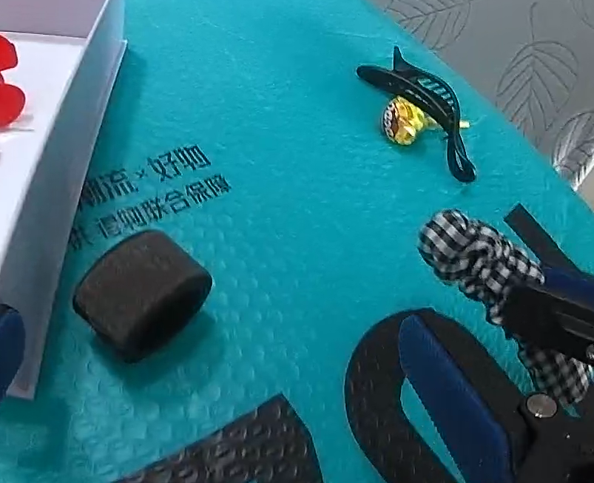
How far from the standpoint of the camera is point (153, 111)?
0.23 meters

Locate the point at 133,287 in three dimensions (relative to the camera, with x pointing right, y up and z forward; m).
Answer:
(-0.049, -0.015, 0.132)

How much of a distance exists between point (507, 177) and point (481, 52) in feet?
0.73

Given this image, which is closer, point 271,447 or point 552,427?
point 552,427

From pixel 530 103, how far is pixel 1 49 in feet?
1.53

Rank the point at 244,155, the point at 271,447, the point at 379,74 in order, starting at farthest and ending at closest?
the point at 379,74 → the point at 244,155 → the point at 271,447

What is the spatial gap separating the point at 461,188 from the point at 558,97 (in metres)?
0.25

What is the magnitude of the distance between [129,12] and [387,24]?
211mm

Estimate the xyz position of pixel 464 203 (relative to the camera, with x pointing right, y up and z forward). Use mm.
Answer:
(101, 19, 258)

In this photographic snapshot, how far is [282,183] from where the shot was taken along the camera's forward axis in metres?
0.23

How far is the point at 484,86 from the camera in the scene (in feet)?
1.44

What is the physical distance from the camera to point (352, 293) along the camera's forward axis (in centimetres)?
20.1

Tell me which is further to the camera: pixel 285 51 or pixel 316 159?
pixel 285 51

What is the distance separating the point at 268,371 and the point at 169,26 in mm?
233

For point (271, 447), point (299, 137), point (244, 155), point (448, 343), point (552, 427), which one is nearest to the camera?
point (552, 427)

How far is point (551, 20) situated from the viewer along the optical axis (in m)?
0.39

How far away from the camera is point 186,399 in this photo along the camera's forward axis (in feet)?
0.50

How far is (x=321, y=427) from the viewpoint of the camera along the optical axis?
16.3 cm

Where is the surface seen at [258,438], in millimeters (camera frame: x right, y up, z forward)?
(-11, -71, 153)

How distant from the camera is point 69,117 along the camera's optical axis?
0.490 feet

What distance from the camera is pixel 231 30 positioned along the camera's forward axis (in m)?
0.29

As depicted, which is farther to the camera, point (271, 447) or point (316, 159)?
point (316, 159)

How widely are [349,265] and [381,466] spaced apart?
9.1 centimetres
